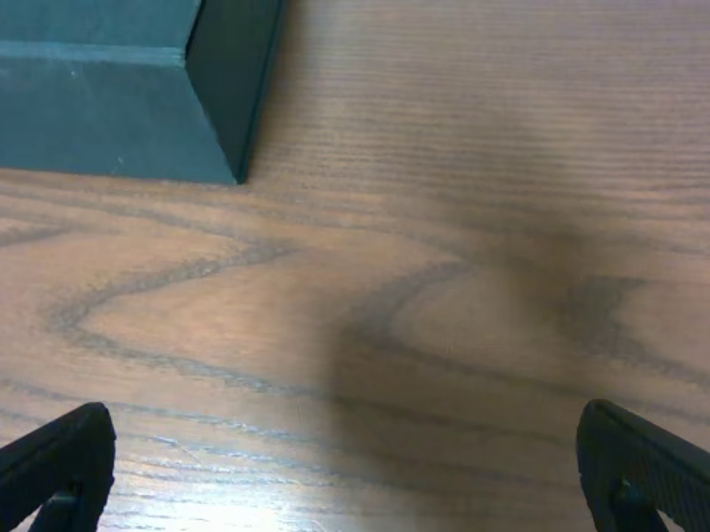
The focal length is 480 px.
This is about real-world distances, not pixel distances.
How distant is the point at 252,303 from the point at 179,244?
48 millimetres

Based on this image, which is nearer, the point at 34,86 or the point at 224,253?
the point at 34,86

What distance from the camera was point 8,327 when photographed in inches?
8.46

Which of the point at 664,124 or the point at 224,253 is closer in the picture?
the point at 224,253

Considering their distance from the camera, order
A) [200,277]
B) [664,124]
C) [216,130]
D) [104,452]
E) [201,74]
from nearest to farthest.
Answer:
[104,452]
[201,74]
[216,130]
[200,277]
[664,124]

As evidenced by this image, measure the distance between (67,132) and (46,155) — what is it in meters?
0.033

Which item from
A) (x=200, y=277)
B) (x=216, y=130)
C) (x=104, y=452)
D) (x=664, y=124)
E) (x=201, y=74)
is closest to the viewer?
(x=104, y=452)

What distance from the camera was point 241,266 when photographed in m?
0.225

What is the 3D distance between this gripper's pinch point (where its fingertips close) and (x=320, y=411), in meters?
0.109

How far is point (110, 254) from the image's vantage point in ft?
0.747

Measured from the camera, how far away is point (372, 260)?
0.225 meters

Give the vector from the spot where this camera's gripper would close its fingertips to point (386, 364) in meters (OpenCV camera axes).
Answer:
(0.017, 0.008, 0.112)

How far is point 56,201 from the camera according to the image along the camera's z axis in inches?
9.43

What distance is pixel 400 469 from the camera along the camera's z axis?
191mm

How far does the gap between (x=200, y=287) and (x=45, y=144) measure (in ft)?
0.323

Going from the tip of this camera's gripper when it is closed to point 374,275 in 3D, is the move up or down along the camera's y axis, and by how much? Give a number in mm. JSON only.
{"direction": "up", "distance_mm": 30}

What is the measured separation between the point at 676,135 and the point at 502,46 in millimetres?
102

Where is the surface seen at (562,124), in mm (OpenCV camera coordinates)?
(108, -73, 251)

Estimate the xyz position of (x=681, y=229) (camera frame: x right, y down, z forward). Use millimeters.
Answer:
(153, -17, 228)

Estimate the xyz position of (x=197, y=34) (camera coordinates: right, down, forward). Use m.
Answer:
(-0.057, -0.084, 0.170)

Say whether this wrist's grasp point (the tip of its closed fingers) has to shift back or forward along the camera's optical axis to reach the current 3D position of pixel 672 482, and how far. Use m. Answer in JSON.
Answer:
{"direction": "back", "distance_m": 0.027}

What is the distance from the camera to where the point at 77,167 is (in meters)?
0.235

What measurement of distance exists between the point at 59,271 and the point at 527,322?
21.9cm

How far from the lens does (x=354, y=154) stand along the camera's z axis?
0.810 ft

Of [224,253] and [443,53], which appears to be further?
[443,53]

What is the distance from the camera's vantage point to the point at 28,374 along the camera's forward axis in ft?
0.678

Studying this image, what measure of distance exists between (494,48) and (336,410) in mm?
215
